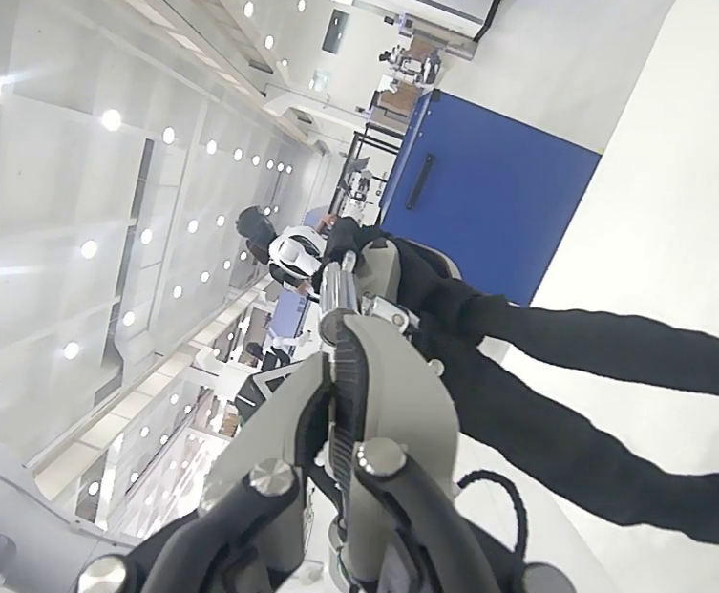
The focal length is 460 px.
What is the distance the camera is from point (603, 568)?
33.1 centimetres

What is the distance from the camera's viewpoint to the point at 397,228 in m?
1.12

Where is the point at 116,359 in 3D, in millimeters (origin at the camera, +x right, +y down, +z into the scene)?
(-2998, 770, 5317)

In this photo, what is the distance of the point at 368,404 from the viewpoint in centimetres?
10.0

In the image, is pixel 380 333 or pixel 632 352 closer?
pixel 380 333

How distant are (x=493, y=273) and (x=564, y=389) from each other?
26.75 inches

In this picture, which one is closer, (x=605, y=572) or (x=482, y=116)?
(x=605, y=572)

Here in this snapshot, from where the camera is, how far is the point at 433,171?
3.632 ft

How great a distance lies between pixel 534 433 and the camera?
19.1 cm

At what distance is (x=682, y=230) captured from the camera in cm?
45.1

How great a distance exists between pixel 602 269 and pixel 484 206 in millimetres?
600

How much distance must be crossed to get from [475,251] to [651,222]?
25.25 inches

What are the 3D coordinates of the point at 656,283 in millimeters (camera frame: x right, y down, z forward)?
(271, -10, 453)

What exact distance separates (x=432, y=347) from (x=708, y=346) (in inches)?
4.31

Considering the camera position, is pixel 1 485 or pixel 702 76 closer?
pixel 1 485

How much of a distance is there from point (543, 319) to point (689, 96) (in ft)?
1.52

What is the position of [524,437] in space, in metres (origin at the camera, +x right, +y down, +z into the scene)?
(0.068, 0.058, 0.191)

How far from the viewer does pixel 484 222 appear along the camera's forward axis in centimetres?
112.8

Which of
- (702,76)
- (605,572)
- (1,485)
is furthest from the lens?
(702,76)

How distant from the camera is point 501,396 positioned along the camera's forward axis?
0.641 feet

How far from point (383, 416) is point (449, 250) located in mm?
1064

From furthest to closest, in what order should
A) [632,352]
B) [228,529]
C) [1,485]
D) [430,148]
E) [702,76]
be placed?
[430,148], [702,76], [1,485], [632,352], [228,529]

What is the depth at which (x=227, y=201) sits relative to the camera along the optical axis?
242.55 inches
